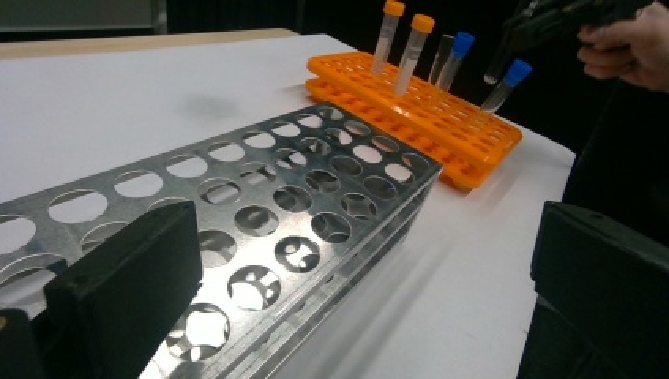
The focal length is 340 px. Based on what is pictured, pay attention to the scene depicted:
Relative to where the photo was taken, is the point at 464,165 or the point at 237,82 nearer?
the point at 464,165

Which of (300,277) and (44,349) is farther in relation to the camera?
(300,277)

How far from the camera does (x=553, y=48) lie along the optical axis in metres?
1.03

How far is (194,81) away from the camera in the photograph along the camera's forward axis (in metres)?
0.39

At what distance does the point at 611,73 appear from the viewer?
1.195 ft

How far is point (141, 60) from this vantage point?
0.40 meters

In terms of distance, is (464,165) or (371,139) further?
(464,165)

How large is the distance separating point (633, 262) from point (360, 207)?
0.386ft

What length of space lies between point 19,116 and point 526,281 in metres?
0.42

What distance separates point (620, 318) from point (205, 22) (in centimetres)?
259.1

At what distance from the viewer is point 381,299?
22.3 cm

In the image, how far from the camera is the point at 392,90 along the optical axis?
390 millimetres

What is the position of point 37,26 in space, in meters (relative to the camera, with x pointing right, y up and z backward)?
(-1.198, 0.658, -1.371)

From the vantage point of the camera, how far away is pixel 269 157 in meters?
0.18

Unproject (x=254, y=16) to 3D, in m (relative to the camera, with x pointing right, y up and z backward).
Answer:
(-0.578, 1.253, -2.469)

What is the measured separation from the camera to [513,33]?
0.32m

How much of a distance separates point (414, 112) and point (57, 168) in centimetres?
31.0

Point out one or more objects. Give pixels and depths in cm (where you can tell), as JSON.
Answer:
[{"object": "metal tube rack", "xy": [276, 213], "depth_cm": 15.2}, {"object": "orange rack", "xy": [442, 119], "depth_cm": 36.4}, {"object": "uncapped clear tube", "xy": [499, 65]}]
